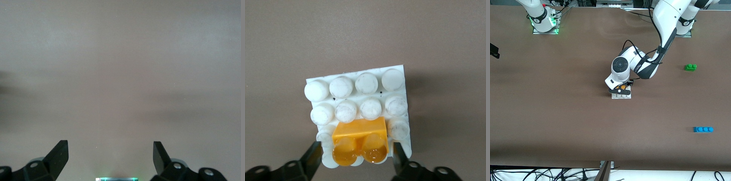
Prompt: How far must I translate sideways so my jaws align with the yellow block at (360, 141)?
Response: Right: 0.4 centimeters

